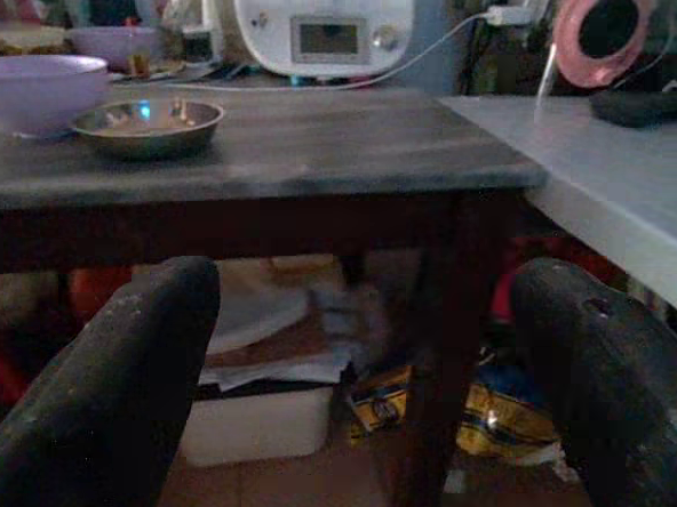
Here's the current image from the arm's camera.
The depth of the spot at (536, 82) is 76.4 cm.
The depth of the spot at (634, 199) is 36.3 cm.
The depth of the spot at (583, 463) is 7.4 cm.
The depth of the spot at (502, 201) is 42.3 cm.
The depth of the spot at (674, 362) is 6.1 cm.
